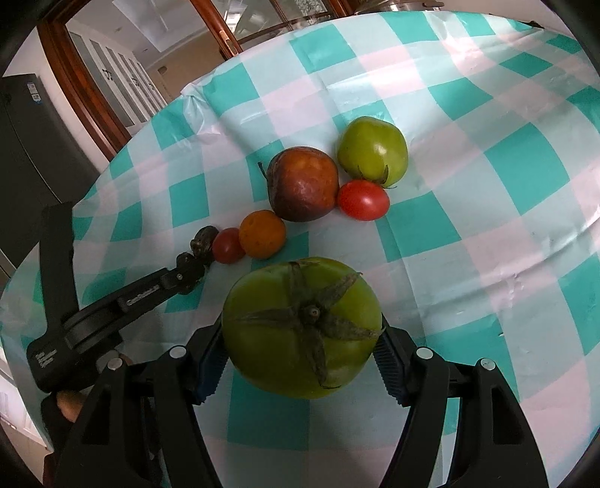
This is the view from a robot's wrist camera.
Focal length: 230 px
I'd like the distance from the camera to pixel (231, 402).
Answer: 12.4 cm
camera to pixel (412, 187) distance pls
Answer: 17.8 cm
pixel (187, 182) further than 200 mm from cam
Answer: Yes
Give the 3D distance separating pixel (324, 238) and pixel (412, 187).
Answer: 9.0 cm
